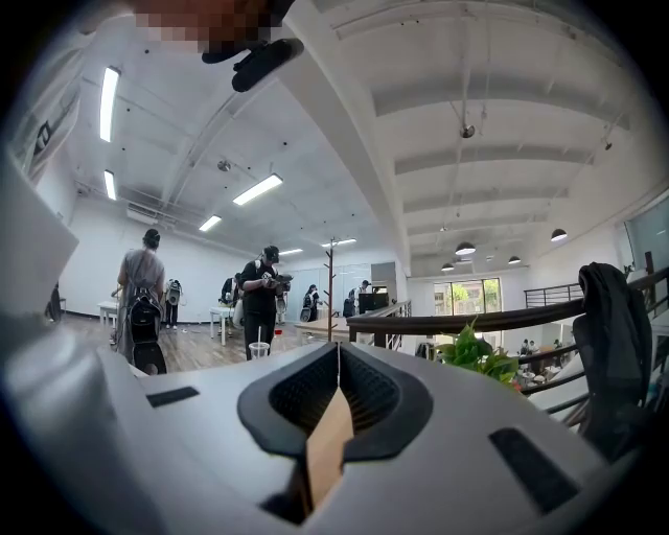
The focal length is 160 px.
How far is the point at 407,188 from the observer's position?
3.523 m

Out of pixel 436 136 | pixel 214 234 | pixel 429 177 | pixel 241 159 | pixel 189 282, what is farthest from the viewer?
pixel 214 234

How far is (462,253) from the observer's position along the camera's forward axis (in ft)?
11.265

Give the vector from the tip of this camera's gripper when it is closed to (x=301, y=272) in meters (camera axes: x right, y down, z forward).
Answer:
(-1.458, 0.205, 6.316)

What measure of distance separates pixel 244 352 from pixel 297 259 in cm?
445.0

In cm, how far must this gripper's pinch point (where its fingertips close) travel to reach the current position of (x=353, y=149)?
126.3

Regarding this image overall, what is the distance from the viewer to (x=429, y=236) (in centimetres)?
572.5

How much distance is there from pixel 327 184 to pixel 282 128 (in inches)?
65.18

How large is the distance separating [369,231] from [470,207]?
3583 mm

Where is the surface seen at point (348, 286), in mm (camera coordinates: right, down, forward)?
(435, 786, 5877)

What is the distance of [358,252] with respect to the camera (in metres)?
6.118

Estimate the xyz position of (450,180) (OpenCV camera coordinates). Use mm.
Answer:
(2669, -2030, 2998)

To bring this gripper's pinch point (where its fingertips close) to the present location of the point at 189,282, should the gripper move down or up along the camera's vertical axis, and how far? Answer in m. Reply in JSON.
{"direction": "down", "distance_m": 0.520}

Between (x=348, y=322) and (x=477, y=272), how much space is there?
23.986 feet

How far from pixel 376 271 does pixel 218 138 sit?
5.729 metres

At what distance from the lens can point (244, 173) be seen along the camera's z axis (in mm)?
2926

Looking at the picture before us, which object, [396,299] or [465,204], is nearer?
[465,204]

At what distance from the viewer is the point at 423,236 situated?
5.736m

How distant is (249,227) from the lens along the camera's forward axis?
217.50 inches

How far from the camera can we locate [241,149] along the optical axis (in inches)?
90.36

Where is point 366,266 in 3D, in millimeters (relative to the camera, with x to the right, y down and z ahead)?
(1099, 38, 5846)

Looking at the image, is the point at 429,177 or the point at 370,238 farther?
the point at 370,238

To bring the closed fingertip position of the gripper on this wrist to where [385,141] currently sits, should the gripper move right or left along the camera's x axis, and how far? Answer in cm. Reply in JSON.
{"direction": "right", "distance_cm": 87.9}

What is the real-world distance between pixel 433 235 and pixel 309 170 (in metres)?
5.130

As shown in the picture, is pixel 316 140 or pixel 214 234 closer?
pixel 316 140

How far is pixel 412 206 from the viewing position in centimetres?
411.2

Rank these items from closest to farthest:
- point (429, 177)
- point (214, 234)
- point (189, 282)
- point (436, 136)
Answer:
point (436, 136)
point (429, 177)
point (189, 282)
point (214, 234)
